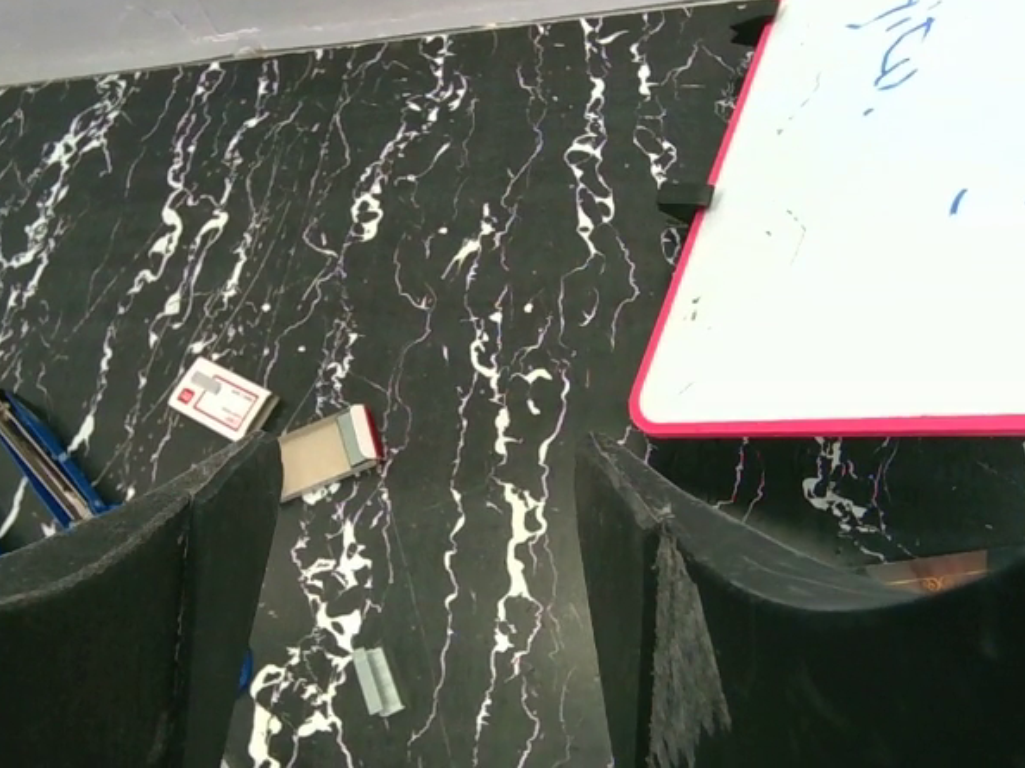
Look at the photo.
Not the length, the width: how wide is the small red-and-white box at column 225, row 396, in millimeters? Around 39 mm
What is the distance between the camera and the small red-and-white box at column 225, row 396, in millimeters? Around 492 mm
